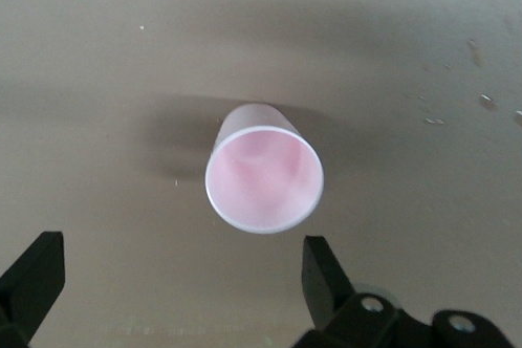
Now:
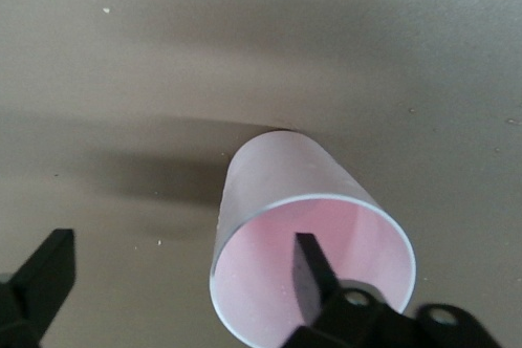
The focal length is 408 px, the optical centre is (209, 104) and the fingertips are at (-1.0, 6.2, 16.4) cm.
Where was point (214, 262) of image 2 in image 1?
[205, 172]
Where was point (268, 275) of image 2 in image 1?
[237, 180]
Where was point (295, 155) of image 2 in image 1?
[259, 114]
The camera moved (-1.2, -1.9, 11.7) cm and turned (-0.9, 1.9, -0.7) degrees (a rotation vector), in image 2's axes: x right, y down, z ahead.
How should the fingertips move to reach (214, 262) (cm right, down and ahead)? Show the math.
Match in image 1: (205, 172)
Lens distortion: small
Corrected for the turn = (205, 172) rotated by (0.9, -1.9, 0.7) degrees = (191, 165)
Shift in y = 165 - 262 = -97 px
Pixels from centre = 165 - 104 = 61 px
Depth = (focal length · move down - pixels from centre · move ahead) / shift = (408 · (-1.9) - 61 · 11.7) / (-97) = (-775.2 - 713.7) / (-97) = -1488.9 / (-97) = 15.3 cm
Right of the camera = (x - centre x) · depth / focal length = (214 - 209) · 15.3 / 408 = 0.2 cm
Down from the camera = (y - centre y) · depth / focal length = (262 - 104) · 15.3 / 408 = 5.9 cm
From the fingertips = (right, down, depth) - fingertips = (0.2, 5.9, 15.3) - (-1.0, 6.2, 16.4) = (1.2, -0.3, -1.1) cm
If I closed now, would that point be between the fingertips? yes
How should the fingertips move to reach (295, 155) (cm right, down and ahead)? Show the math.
Match in image 1: (259, 114)
Lens distortion: small
Corrected for the turn = (259, 114) rotated by (0.9, -1.9, 0.7) degrees = (245, 108)
Shift in x = 245 - 295 = -50 px
Pixels from centre = 245 - 209 = 36 px
Depth = (focal length · move right - pixels from centre · move ahead) / shift = (408 · (-1.2) - 36 · 11.7) / (-50) = (-489.6 - 421.2) / (-50) = -910.8 / (-50) = 18.2 cm
Right of the camera = (x - centre x) · depth / focal length = (295 - 209) · 18.2 / 408 = 3.8 cm
Down from the camera = (y - centre y) · depth / focal length = (155 - 104) · 18.2 / 408 = 2.3 cm
From the fingertips = (right, down, depth) - fingertips = (3.8, 2.3, 18.2) - (-1.0, 6.2, 16.4) = (4.8, -3.9, 1.8) cm
If I closed now, would that point be between the fingertips? no
